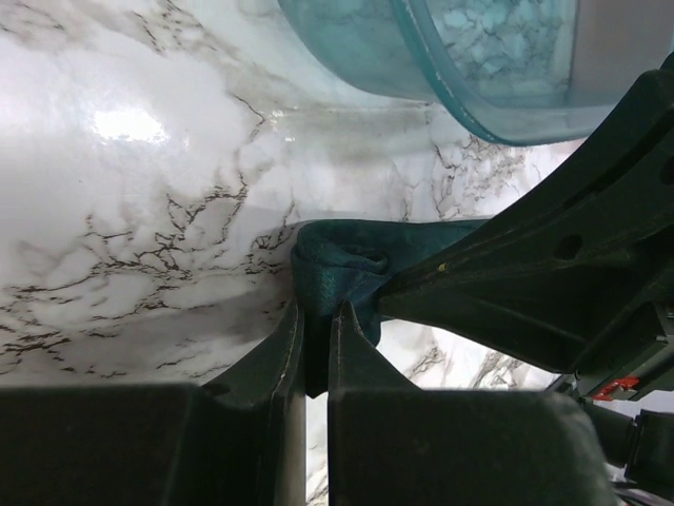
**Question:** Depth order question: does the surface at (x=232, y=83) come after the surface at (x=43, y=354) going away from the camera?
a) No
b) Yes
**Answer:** b)

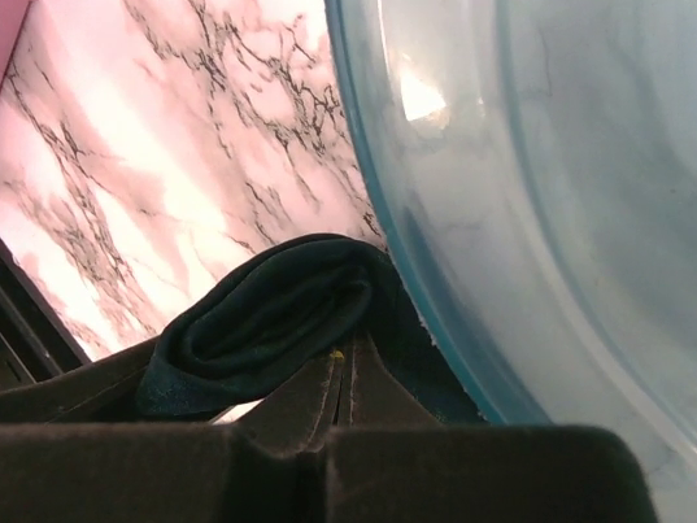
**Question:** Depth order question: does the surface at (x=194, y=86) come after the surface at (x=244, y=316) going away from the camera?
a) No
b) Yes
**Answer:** b)

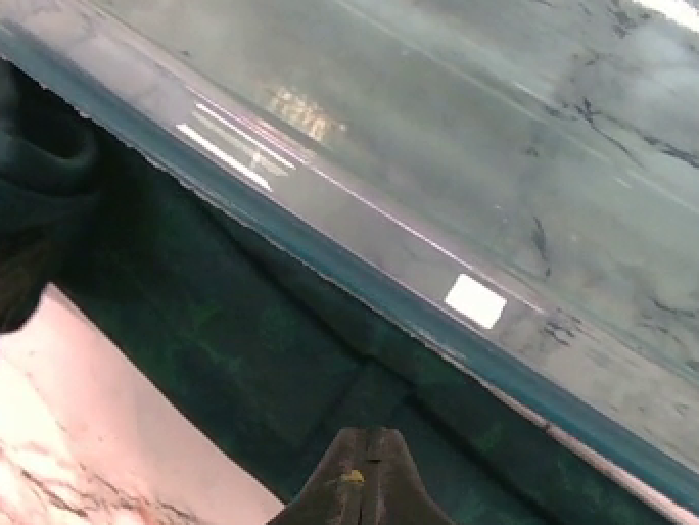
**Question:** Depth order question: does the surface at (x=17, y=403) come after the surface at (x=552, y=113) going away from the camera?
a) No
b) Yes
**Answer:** b)

